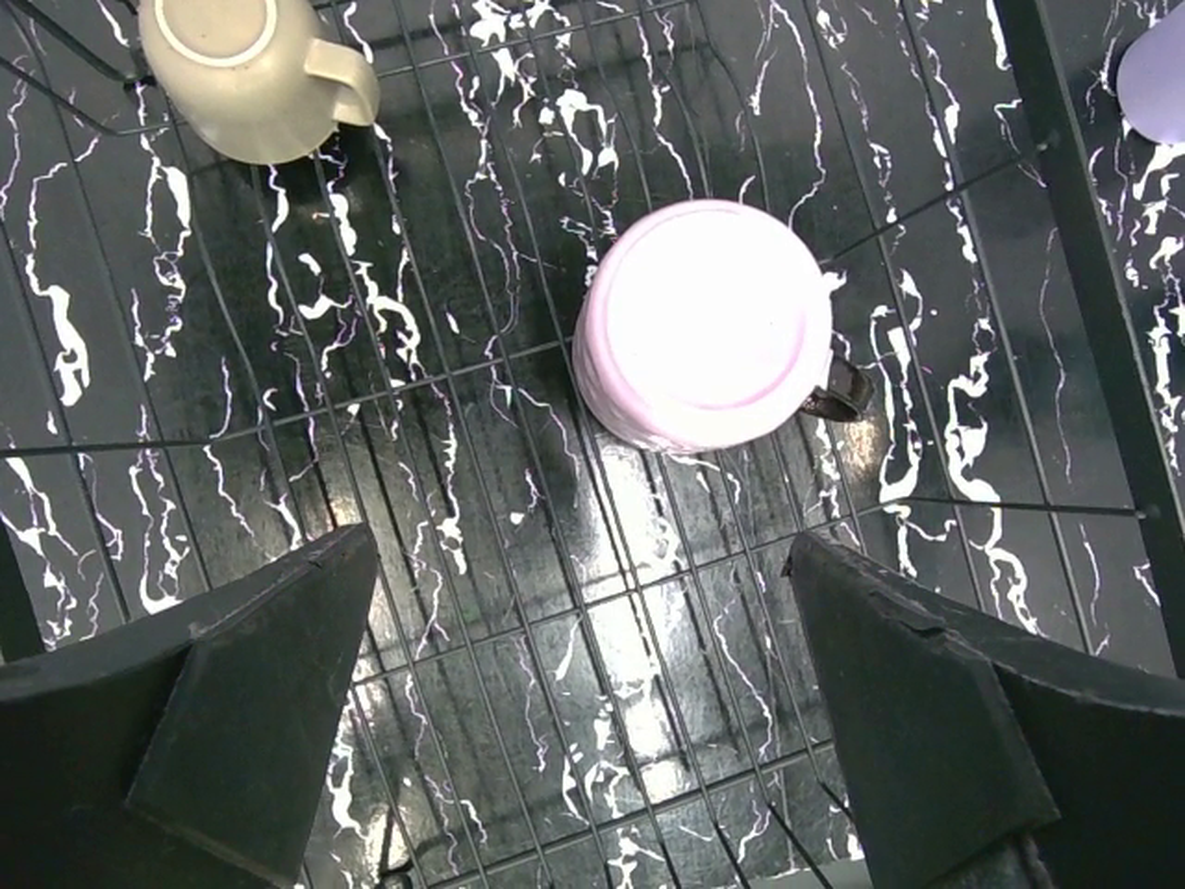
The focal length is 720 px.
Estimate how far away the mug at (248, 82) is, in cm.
25.0
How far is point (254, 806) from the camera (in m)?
0.095
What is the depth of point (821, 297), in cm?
23.9
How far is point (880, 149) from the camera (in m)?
0.359
